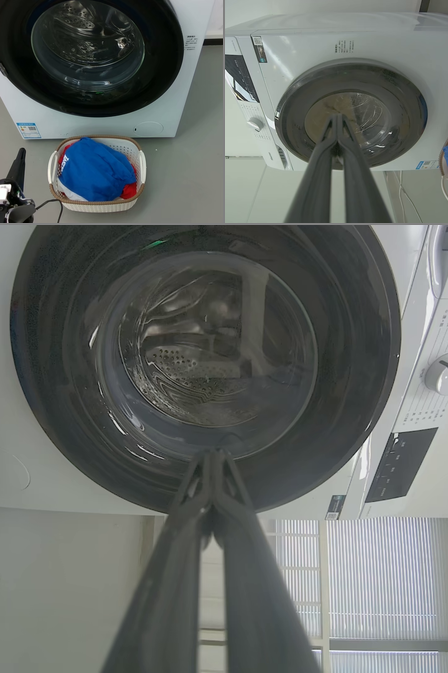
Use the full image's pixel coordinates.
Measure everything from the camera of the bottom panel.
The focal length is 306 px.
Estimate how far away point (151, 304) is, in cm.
42.2
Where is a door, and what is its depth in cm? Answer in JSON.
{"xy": [56, 380], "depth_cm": 42.2}
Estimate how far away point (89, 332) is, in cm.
40.7
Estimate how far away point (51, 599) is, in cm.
89.3
